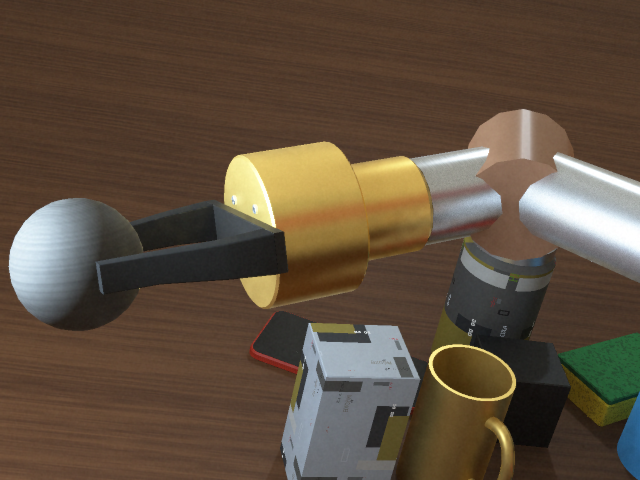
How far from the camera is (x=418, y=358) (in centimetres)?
107.3

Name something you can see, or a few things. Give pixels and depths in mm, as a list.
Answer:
- box (349, 403): 831 mm
- sponge (604, 378): 1046 mm

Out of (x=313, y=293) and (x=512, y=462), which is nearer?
(x=313, y=293)

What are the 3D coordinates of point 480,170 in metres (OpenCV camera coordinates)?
(0.089, -0.038, 0.637)

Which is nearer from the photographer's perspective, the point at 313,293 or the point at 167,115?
the point at 313,293

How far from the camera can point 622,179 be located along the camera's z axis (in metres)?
0.61

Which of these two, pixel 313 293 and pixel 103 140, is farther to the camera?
pixel 103 140

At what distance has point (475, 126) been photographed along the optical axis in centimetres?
155.5

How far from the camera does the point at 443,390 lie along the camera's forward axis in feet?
2.81

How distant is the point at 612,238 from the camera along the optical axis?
0.59m

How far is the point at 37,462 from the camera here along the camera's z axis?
0.86 m

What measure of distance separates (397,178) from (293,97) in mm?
919

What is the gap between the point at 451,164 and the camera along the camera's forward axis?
2.090 ft

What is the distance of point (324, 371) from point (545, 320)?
42.0 cm

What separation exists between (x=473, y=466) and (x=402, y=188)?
1.133ft

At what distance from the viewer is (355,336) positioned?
861mm

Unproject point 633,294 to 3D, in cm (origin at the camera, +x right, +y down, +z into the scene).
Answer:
(34.0, 5.9, 125.1)

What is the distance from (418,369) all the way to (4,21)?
83.1 cm
